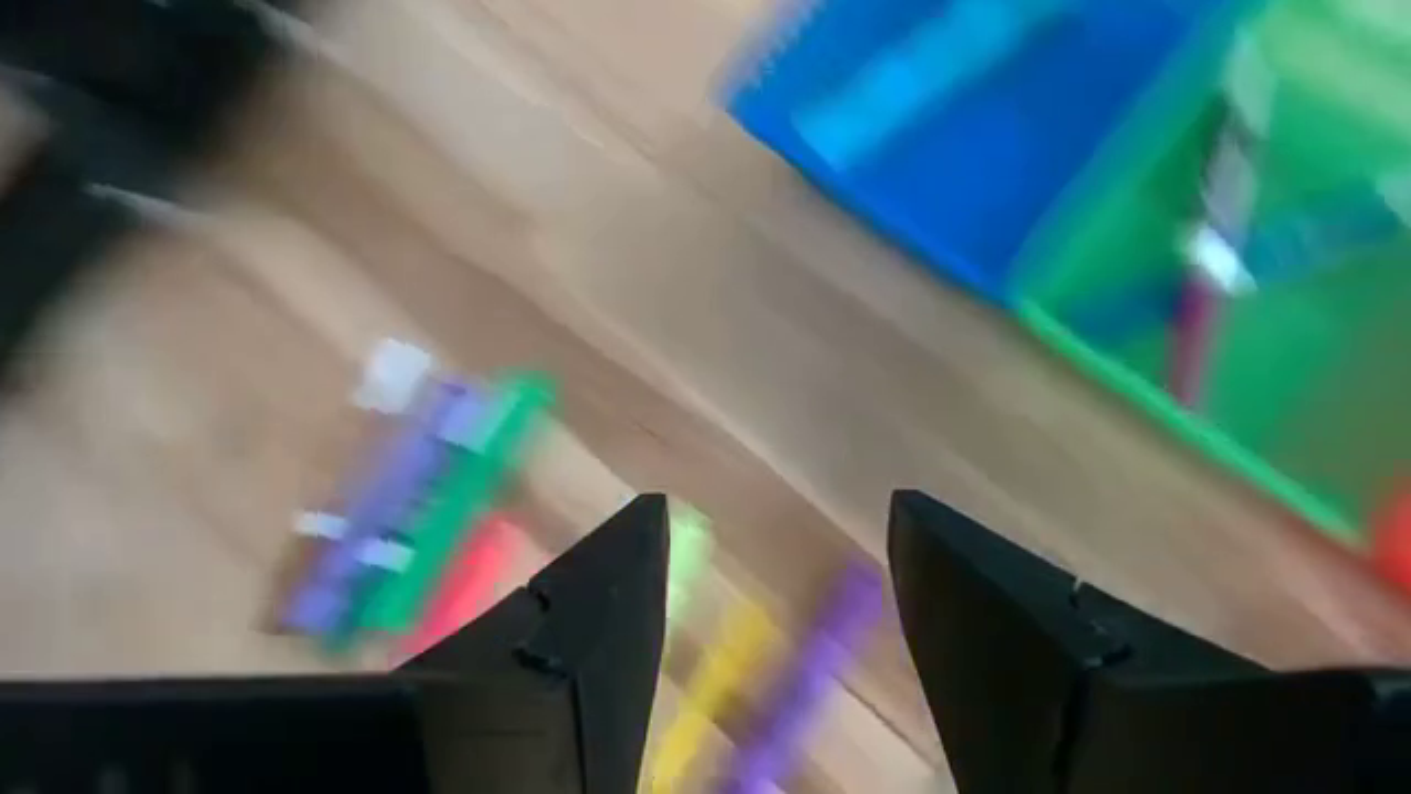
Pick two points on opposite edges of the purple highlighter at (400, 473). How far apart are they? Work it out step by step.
Actual size ~ 12.2 cm
Edge pixels: (299, 630), (459, 384)
Size in the image = sqrt((459 - 299)**2 + (630 - 384)**2) = 293 px
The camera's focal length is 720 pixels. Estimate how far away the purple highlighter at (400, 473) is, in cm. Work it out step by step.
Depth = focal length * actual size / size in the image = 720 * 12.2 / 293 = 30.0 cm
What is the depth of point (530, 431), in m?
0.298
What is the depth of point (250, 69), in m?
0.338
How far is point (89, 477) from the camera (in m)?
0.340
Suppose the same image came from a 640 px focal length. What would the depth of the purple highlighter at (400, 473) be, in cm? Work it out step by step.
Depth = focal length * actual size / size in the image = 640 * 12.2 / 293 = 26.6 cm
